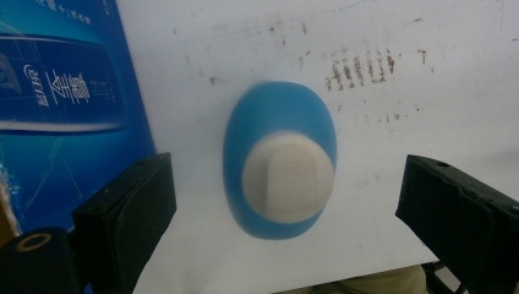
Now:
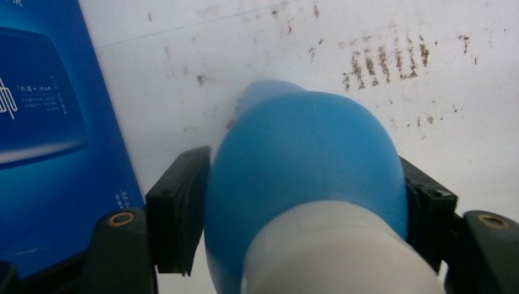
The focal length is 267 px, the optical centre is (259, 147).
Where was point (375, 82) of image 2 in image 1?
[351, 85]
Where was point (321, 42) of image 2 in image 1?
[308, 52]
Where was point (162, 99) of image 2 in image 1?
[181, 96]
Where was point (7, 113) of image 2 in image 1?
[84, 98]
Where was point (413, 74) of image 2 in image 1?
[382, 79]
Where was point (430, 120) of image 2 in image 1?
[397, 117]
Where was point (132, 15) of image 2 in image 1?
[161, 29]
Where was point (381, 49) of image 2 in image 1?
[356, 59]
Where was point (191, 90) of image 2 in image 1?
[205, 88]
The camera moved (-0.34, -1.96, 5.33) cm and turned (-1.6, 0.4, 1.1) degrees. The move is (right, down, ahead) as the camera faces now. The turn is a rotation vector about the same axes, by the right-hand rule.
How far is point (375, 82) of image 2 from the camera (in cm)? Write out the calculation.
Match in image 1: (351, 85)
Lens distortion: small
Without the rotation = (351, 85) rotated by (1.6, -0.4, -1.1) degrees = (348, 75)
Disparity in x = 348 - 375 = -27 px
Pixels from centre = 348 - 259 = 89 px
Depth = (focal length * move right - pixels from centre * move ahead) / disparity = (267 * (-0.34) - 89 * 5.33) / (-27) = (-90.78 - 474.37) / (-27) = -565.15 / (-27) = 20.9 cm
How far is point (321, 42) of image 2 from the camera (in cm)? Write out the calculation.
Match in image 1: (308, 52)
Lens distortion: small
Without the rotation = (308, 52) rotated by (1.6, -0.4, -1.1) degrees = (305, 43)
Disparity in x = 305 - 321 = -16 px
Pixels from centre = 305 - 259 = 46 px
Depth = (focal length * move right - pixels from centre * move ahead) / disparity = (267 * (-0.34) - 46 * 5.33) / (-16) = (-90.78 - 245.18) / (-16) = -335.96 / (-16) = 21.0 cm
